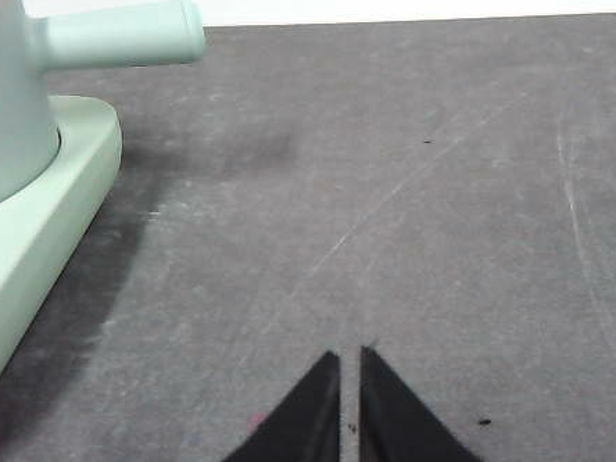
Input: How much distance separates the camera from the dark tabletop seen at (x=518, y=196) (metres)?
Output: Maybe 0.389 m.
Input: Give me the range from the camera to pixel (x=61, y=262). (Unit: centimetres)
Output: About 31.2 cm from the camera.
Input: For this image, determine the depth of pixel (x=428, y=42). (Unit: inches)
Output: About 25.2 in from the camera.
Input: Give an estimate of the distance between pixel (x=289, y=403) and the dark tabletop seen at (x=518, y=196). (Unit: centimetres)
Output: 32.4 cm or so.
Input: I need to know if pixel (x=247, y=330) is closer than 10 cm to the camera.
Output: No.
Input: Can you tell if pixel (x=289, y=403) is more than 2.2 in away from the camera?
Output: Yes.
